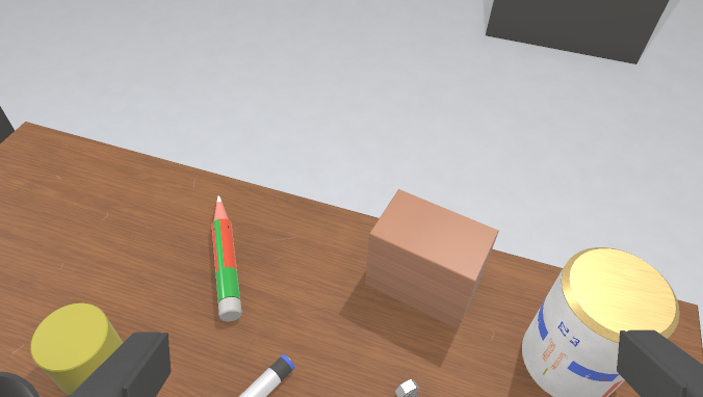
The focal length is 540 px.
The camera sees the can at (593, 322) at a depth of 13.5 inches.
The marker at (226, 266) and the surface at (701, 86) sit about 73.4 inches from each other.
From the look of it, the cylinder at (73, 344) is 15.1 inches from the camera.
From the look of it, the marker at (226, 266) is 18.5 inches from the camera.
Between the battery at (264, 385) and the surface at (623, 235), the object deeper in the scene is the surface at (623, 235).
Relative to the camera, the block at (427, 257) sits at a depth of 16.2 inches.
Looking through the camera, the surface at (701, 86) is about 70.0 inches away.
